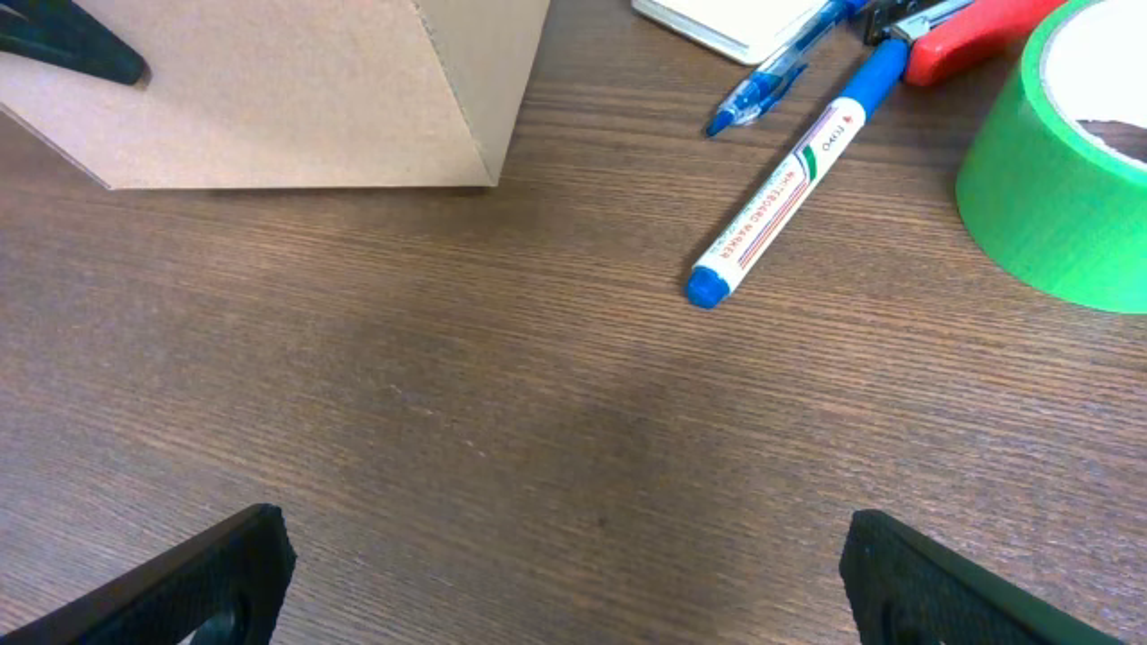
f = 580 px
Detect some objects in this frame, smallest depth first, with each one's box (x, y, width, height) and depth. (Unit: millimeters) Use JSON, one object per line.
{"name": "green tape roll", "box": [957, 0, 190, 314], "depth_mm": 165}
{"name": "blue pen", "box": [686, 39, 224, 269], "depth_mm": 195}
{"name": "cardboard box", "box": [0, 0, 548, 188], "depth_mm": 200}
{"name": "red handled tool", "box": [903, 0, 163, 86], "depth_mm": 220}
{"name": "blue pen", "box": [706, 0, 163, 136], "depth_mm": 241}

